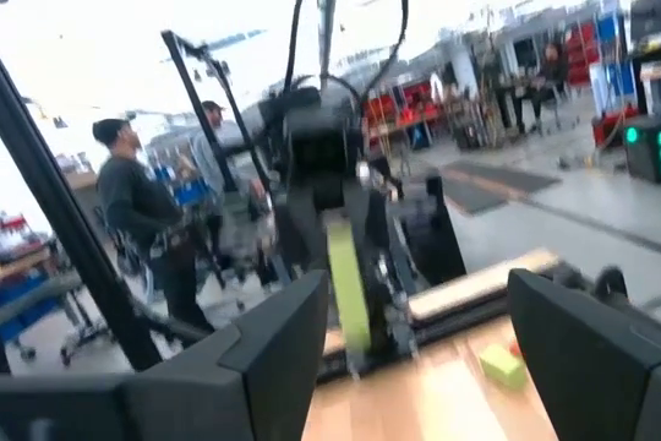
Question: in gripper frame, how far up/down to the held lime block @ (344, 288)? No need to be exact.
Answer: It's 7 cm down in the gripper's frame.

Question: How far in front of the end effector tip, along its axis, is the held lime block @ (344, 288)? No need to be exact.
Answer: It's 11 cm.

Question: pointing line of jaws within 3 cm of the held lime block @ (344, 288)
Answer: Nope

